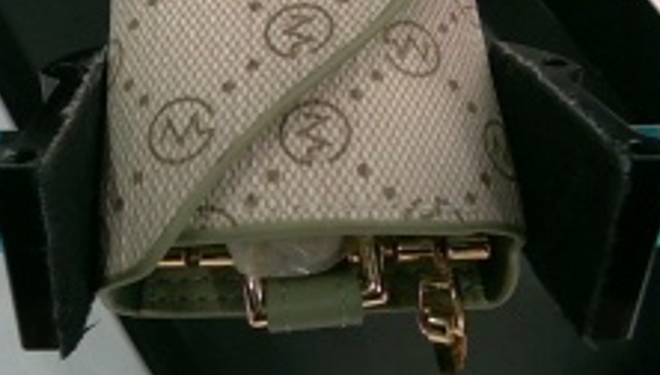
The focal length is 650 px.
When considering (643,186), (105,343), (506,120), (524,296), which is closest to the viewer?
(643,186)

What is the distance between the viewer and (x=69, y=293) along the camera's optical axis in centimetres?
8.2

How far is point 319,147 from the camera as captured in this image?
3.52 inches

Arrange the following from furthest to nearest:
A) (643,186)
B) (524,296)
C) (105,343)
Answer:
(524,296) → (105,343) → (643,186)

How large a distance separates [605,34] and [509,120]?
9.9 cm

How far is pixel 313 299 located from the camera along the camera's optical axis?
0.306ft

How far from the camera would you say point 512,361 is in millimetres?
164

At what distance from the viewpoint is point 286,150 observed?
0.292ft

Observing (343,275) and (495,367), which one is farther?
(495,367)

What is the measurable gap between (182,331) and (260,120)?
0.080 meters

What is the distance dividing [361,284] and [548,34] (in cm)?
12.7

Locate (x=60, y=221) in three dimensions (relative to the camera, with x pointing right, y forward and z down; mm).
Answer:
(-34, 78, 4)

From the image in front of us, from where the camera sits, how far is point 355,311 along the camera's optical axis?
0.094m

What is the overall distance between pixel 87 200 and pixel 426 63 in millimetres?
53

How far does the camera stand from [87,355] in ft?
0.483

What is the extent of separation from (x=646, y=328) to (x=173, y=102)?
137 millimetres

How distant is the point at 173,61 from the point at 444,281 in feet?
0.164

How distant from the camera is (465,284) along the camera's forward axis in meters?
0.103

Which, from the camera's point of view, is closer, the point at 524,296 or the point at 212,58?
the point at 212,58

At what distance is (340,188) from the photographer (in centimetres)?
8.8

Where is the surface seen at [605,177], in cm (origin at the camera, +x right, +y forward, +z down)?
(3.2, 8.2, -0.1)

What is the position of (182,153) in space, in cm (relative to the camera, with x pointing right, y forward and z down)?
(-2.1, 8.8, -0.5)

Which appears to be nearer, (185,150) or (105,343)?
(185,150)
